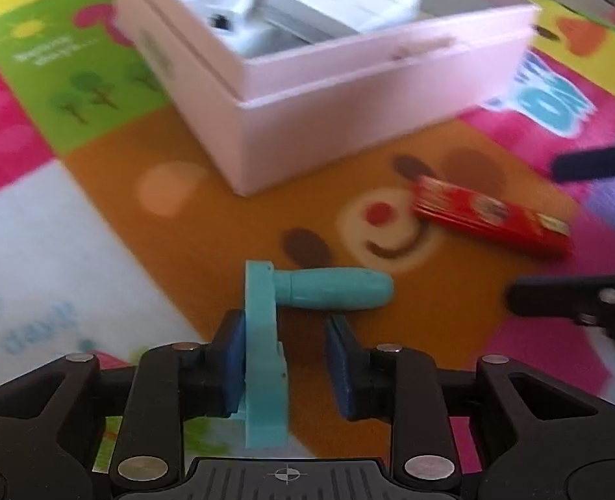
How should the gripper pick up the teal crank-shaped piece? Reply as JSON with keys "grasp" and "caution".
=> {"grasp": "close the jaws on either side of the flat bar", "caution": "grip gently, since the side knob may turn or catch on a jaw"}
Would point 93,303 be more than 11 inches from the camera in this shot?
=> nope
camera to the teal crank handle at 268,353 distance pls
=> 5.0 inches.
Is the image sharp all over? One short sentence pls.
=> No, it's soft overall, and the red item and the background look blurry.
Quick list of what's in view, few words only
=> Teal crank-like piece, pink box, small red item, colourful cartoon mat, black gripper parts
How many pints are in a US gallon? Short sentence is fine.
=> There are 8 US pints in a US gallon.
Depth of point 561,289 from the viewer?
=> I'd say 6.7 inches.
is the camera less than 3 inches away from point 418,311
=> nope
